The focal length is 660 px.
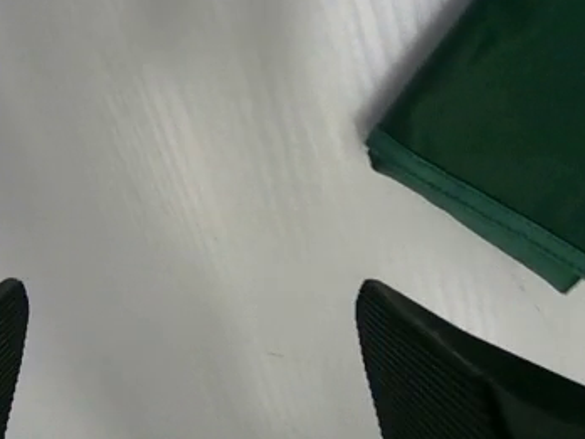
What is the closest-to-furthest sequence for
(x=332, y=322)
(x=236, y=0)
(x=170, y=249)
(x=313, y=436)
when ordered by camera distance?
(x=236, y=0), (x=170, y=249), (x=332, y=322), (x=313, y=436)

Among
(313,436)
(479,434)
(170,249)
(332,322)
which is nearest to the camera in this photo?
(479,434)

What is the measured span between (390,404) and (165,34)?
13.5 centimetres

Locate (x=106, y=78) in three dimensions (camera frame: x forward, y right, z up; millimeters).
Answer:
(213, -62, 47)

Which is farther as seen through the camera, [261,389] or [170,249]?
[261,389]

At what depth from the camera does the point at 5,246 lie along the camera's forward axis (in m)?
0.242

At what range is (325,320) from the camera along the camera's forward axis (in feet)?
0.887

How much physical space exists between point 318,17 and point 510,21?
56 millimetres

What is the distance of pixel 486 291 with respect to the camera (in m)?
0.269

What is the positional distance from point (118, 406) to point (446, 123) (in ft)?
0.605

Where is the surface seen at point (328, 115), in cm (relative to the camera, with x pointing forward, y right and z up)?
(22.6, 1.2, 3.5)

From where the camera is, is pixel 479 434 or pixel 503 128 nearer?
pixel 479 434

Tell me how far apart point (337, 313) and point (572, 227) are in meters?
0.091

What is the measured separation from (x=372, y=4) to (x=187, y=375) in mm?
167

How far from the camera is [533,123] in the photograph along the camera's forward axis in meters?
0.212

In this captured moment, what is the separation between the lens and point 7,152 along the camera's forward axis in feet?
0.731

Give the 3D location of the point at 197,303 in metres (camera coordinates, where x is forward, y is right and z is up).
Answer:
(0.262, -0.038, -0.034)

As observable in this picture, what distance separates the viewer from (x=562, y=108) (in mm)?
210

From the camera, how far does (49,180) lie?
0.230 metres

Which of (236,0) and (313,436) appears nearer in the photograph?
(236,0)

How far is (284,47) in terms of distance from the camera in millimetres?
213

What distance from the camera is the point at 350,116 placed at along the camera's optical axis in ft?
0.746

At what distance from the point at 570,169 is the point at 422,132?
1.96 inches
